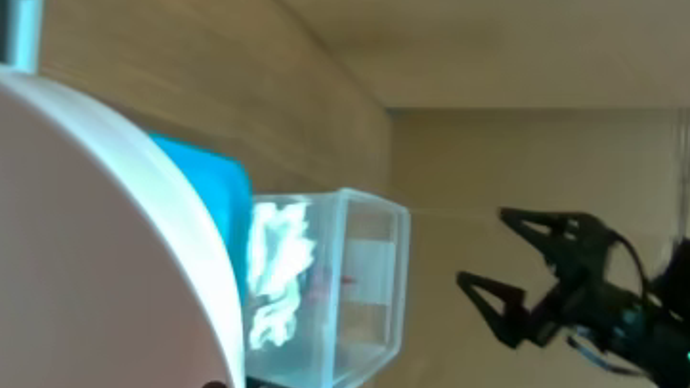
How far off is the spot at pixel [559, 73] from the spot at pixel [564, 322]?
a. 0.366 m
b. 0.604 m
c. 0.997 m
a. 0.366 m
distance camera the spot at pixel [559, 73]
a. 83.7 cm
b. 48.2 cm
a. 83.7 cm
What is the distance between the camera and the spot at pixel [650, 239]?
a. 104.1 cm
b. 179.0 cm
a. 104.1 cm
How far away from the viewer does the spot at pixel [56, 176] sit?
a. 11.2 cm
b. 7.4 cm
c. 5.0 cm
a. 11.2 cm
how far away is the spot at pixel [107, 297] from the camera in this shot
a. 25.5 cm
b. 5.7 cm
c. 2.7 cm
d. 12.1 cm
d. 12.1 cm
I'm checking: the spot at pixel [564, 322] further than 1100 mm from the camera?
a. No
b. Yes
a. No
